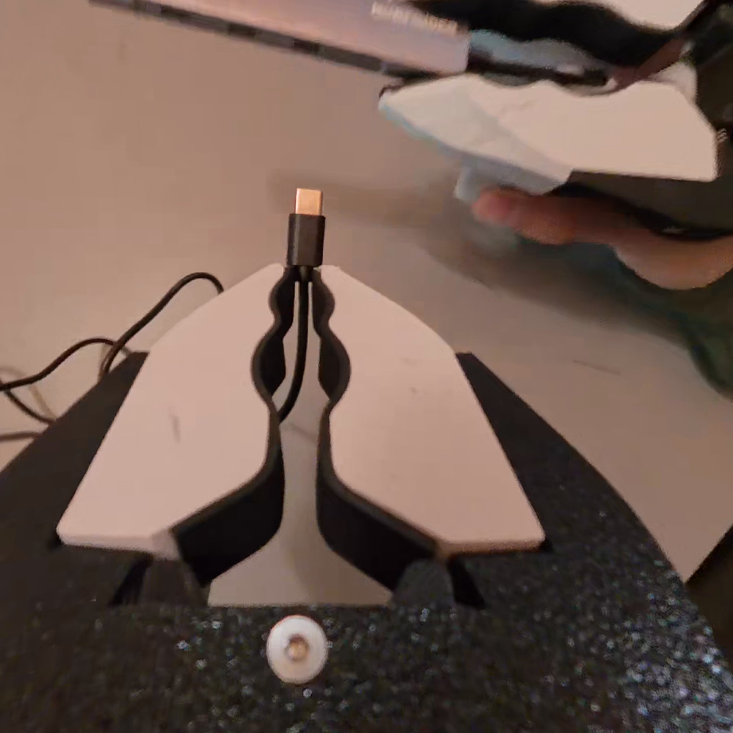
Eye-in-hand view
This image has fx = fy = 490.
<question>Would you say the spot at pixel x=520, y=117 lies more than 10 inches from where the camera is? (Y/N)</question>
<answer>N</answer>
<question>How much farther from the camera is the spot at pixel x=718, y=558 than the spot at pixel x=368, y=184? Tell me briefly.</question>
<answer>Something like 1.7 inches.</answer>
<question>From the camera, how far is the spot at pixel x=201, y=721? Tell me briefly.</question>
<answer>Its depth is about 1.8 inches.</answer>
<question>What's the depth of the spot at pixel x=246, y=469 in this frame? Tell me briefly.</question>
<answer>Its depth is about 2.8 inches.</answer>
<question>How far off is the spot at pixel x=109, y=559 from the spot at pixel x=520, y=117? Tell me briefly.</question>
<answer>My estimate is 5.4 inches.</answer>
<question>How far is the spot at pixel x=25, y=5 from where the picture was taken? Tell me briefly.</question>
<answer>Close to 8.9 inches.</answer>
